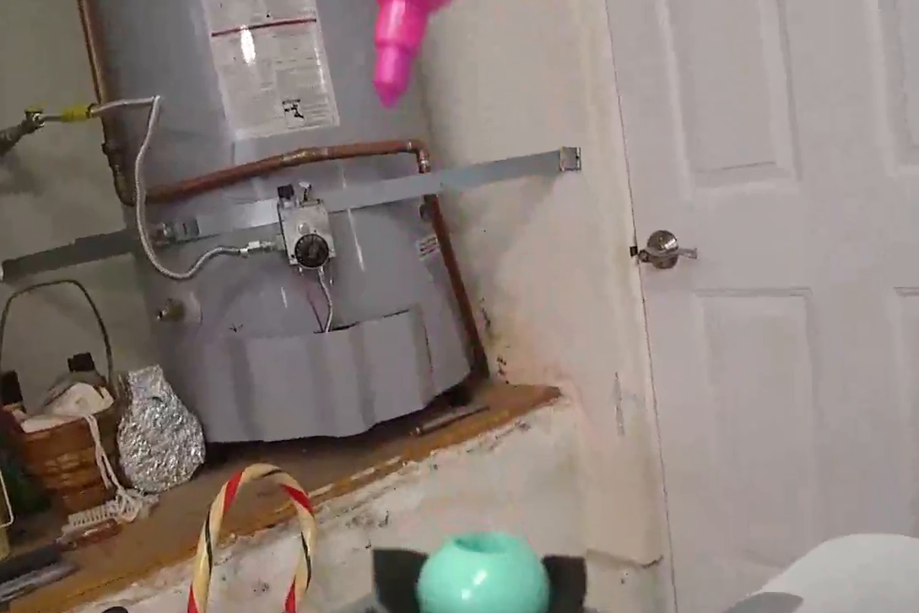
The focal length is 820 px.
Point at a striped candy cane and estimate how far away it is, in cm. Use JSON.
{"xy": [203, 561], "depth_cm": 98.5}
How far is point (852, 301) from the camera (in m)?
1.263
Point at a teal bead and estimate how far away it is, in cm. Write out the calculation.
Location: (481, 589)
Edge pixels: (418, 599), (549, 599)
Span in the image = 549 − 418 = 131 px
True span ≈ 1.8 cm
Distance from the camera = focal length × true span ÷ span in the image = 820 × 1.8 ÷ 131 = 11.3 cm
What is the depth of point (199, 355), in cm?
144.9
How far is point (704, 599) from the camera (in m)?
1.641
